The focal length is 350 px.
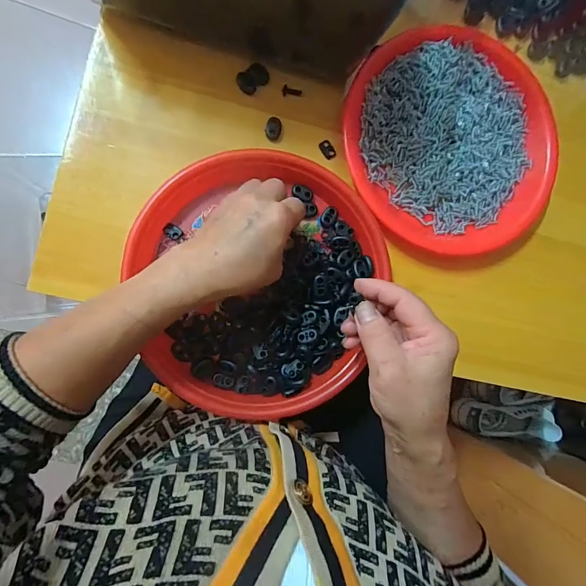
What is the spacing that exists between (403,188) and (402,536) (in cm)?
30.1

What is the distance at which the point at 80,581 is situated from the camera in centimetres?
16.8

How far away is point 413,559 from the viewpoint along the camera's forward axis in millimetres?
226

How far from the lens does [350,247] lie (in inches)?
13.68

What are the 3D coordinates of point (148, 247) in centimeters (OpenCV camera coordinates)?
(-12.9, -4.0, 31.6)

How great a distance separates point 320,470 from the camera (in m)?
0.256

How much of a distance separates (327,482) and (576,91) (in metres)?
0.506

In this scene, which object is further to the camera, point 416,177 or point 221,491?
point 416,177

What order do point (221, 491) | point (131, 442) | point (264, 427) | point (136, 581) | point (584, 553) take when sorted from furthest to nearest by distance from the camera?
1. point (584, 553)
2. point (131, 442)
3. point (264, 427)
4. point (221, 491)
5. point (136, 581)

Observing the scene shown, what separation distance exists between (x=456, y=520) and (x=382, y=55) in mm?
426

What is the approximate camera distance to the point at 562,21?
1.279 ft

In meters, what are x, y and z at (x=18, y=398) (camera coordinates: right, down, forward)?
(-0.171, 0.066, 0.221)

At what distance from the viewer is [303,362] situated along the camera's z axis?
1.084 ft

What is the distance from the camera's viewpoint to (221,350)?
33.2 cm

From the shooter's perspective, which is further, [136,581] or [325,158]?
[325,158]

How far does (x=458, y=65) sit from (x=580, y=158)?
0.698ft

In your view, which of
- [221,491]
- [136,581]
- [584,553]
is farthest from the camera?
[584,553]

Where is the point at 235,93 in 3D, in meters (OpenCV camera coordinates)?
(-0.057, -0.197, 0.351)

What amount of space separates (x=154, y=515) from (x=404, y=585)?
15.1 cm

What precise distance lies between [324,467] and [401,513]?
3.93 inches

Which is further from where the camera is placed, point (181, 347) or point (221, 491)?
point (181, 347)

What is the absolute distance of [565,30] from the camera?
39.1 centimetres

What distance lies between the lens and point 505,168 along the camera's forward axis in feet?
1.239
